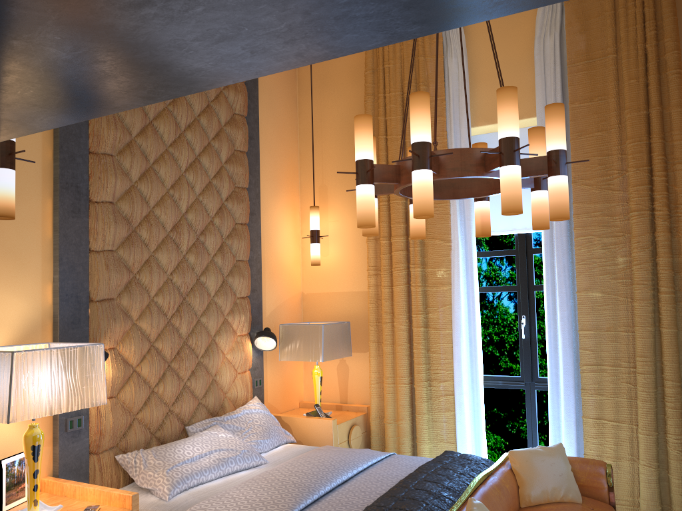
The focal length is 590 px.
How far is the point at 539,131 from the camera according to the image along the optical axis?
305 cm

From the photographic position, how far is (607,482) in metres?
3.47

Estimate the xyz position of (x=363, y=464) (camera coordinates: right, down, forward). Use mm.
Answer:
(140, 1238, 3710)

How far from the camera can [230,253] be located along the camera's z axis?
178 inches

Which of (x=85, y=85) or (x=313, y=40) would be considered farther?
(x=85, y=85)

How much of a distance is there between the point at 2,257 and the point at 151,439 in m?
1.47

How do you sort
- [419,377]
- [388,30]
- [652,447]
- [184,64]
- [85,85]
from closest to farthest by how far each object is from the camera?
[388,30] → [184,64] → [85,85] → [652,447] → [419,377]

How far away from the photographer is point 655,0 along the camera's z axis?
4.11 metres

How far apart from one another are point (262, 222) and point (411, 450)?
7.42 feet

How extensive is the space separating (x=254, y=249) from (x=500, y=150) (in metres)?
2.78

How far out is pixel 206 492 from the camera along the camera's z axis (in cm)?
338

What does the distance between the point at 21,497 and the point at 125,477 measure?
66 centimetres

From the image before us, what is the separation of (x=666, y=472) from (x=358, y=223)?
291 cm

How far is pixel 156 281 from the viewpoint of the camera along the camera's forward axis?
384 cm

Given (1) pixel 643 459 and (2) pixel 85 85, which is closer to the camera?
(2) pixel 85 85

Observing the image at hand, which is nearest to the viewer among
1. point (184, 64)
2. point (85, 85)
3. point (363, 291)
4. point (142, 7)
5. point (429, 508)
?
point (142, 7)

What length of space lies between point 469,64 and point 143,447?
381cm

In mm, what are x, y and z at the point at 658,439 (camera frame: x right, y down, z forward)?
(2153, 1165, 4006)

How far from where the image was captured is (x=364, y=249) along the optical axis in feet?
17.3

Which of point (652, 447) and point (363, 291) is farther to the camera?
point (363, 291)

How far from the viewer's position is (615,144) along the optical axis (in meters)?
4.19

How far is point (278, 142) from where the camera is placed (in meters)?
5.35

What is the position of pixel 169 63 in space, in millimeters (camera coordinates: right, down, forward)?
(-358, -427, 1233)
